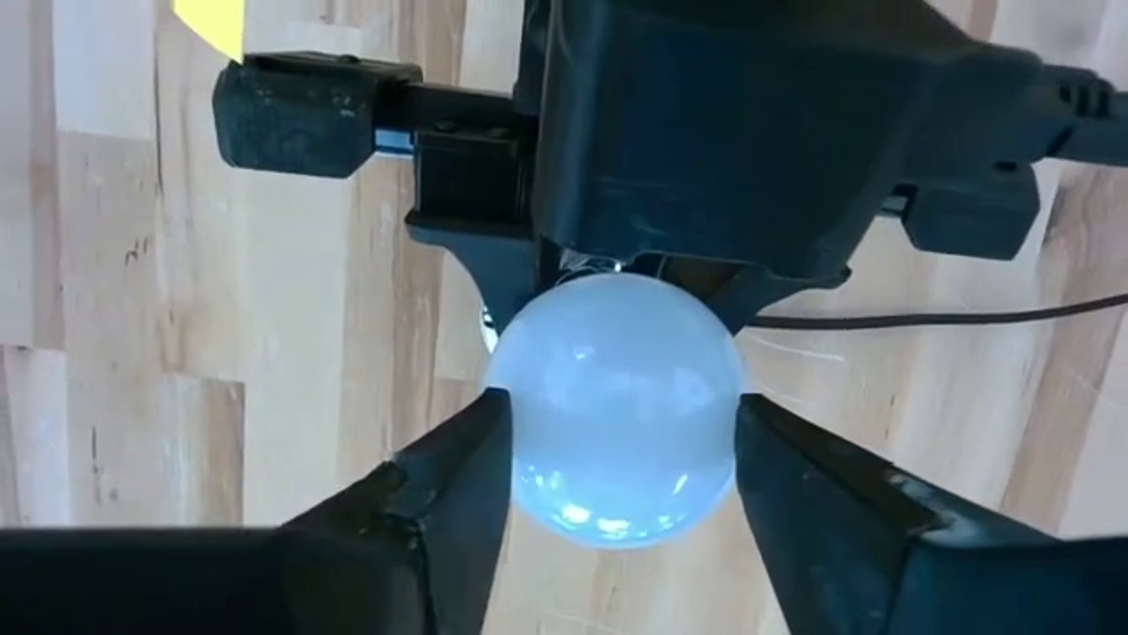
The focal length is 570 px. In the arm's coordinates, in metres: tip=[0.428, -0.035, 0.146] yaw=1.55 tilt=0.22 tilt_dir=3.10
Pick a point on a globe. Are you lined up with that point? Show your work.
Globe: at (607, 424)
Where the gripper would land: (626, 416)
Error right in the image ≈ -0.004 m
Error up in the image ≈ 0.000 m
Image right, in the arm's axes = (cos(yaw), sin(yaw)) = (cos(1.55), sin(1.55)) = (0.021, 1.000)
Image up, in the arm's axes = (-sin(yaw), cos(yaw)) = (-1.000, 0.021)
Move = error right × image right + error up × image up = -0.004 × (0.021, 1.000) + 0.000 × (-1.000, 0.021) = (0.000, -0.004) m
New position = tip + move = (0.428, -0.035) + (0.000, -0.004) = (0.428, -0.039) m
Length of the move = √(0.000² + (-0.004)²) = 0.004 m
Lined up (within 0.02 m)? 0.004 < 0.02, so yes
